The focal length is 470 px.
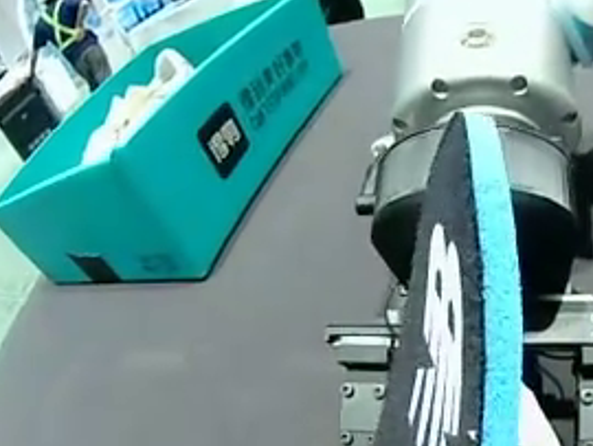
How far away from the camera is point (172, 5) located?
4669mm

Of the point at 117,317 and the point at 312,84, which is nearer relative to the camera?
the point at 117,317

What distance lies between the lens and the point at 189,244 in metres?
0.390

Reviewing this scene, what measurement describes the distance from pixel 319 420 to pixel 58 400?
11.44 inches

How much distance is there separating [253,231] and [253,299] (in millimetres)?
83

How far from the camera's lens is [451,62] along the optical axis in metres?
0.197

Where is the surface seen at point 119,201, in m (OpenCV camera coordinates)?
(-0.145, -0.024, 0.361)

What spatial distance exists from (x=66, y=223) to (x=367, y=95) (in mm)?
360

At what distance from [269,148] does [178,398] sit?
265 mm

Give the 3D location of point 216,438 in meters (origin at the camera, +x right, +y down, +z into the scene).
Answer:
(-0.059, 0.135, 0.281)

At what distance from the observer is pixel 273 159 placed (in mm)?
493

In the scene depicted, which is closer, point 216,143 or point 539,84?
point 539,84

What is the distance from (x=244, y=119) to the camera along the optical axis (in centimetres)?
45.1

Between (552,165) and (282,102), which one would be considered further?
(282,102)

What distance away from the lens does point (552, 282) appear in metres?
0.153

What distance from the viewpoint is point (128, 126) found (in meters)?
0.527

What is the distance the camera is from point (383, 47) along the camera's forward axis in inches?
26.29
